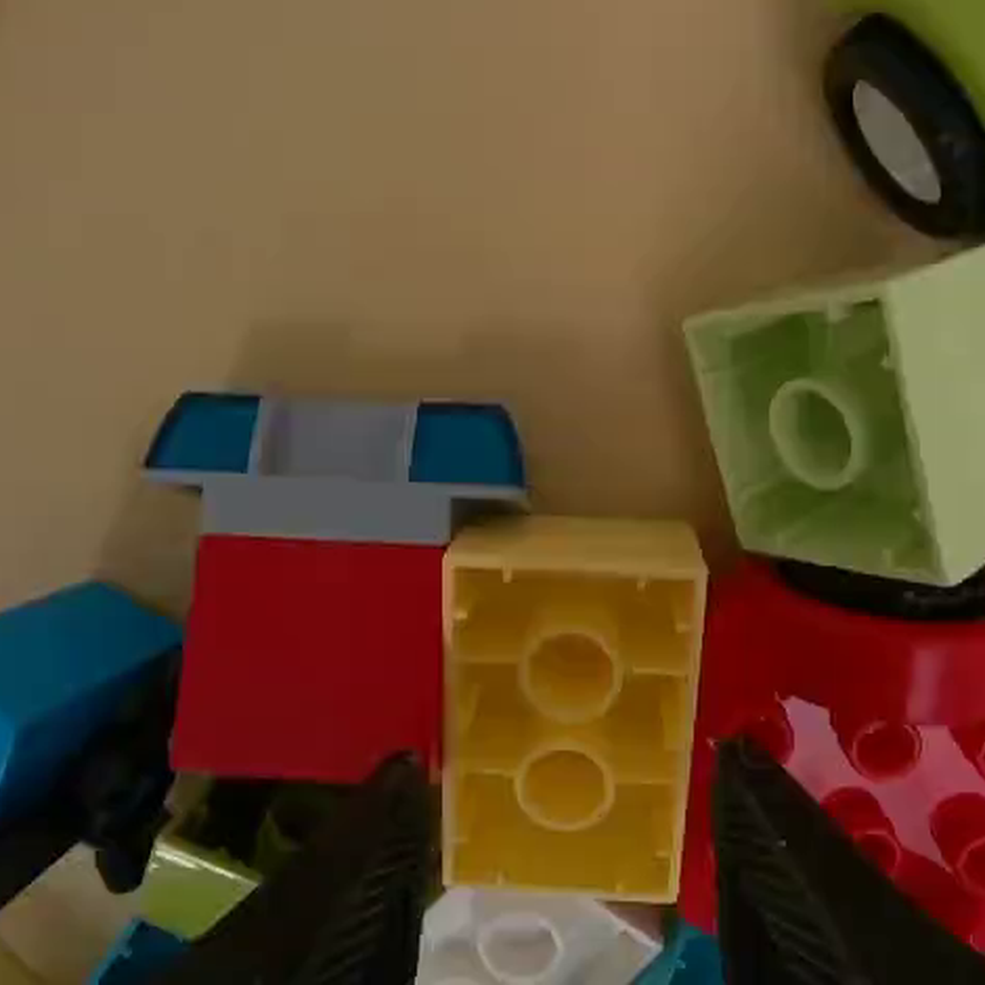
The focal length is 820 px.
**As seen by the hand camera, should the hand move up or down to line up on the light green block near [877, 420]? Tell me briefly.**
Go up to aim at the light green block near [877, 420].

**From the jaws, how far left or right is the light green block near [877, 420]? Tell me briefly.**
About 3.2cm right, I think.

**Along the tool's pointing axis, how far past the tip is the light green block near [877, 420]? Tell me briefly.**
I'd say 1.1cm.

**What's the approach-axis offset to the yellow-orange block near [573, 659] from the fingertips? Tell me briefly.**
About 1.3cm along the axis.

